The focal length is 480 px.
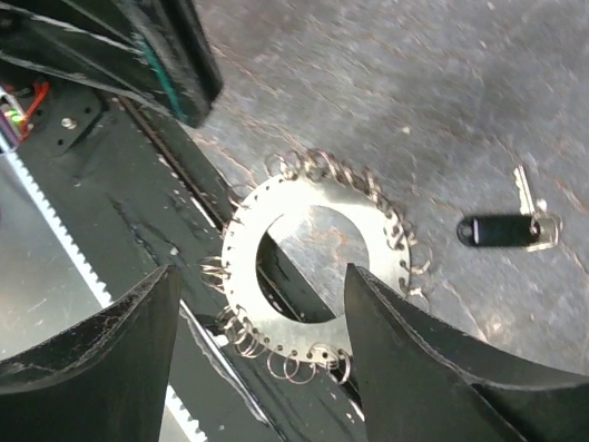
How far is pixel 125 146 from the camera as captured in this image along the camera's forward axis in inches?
16.14

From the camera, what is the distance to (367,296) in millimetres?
119

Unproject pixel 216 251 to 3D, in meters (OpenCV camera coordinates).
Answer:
(-0.062, 0.024, 0.378)

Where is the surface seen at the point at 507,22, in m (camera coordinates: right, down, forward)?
(0.139, -0.130, 0.320)

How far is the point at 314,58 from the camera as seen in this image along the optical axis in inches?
14.21

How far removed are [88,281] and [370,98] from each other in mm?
283

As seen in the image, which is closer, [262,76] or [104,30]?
[104,30]

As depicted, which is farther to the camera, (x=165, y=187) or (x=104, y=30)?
(x=165, y=187)

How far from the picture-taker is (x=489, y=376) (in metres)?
0.069

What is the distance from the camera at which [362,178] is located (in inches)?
13.59

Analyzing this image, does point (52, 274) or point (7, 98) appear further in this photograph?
point (7, 98)

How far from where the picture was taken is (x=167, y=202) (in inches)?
15.52

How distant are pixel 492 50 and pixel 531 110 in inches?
1.88

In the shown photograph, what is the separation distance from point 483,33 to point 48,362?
13.11 inches

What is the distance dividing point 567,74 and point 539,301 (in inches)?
5.64

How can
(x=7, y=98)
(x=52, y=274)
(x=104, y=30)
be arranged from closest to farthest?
(x=104, y=30), (x=52, y=274), (x=7, y=98)

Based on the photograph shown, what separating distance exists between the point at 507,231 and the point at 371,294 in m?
0.225

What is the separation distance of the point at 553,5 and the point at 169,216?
311mm

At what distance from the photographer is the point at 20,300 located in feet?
1.434

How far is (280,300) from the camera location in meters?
0.361

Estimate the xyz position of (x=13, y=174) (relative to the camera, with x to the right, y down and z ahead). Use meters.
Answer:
(-0.272, -0.045, 0.448)

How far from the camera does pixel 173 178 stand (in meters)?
0.394

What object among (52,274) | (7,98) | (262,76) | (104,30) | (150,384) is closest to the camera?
(150,384)
